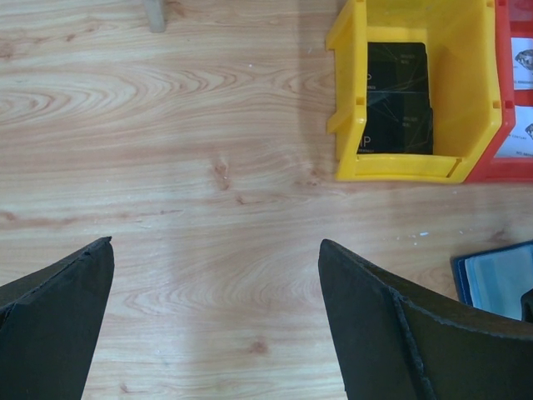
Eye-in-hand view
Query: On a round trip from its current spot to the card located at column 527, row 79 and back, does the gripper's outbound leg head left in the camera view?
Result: no
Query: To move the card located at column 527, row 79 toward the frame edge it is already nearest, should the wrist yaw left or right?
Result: left
